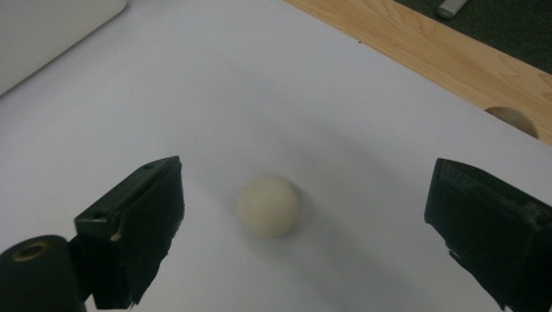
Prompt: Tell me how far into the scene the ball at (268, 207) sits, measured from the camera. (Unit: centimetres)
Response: 17.7cm

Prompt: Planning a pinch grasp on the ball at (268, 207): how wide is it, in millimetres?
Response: 40mm

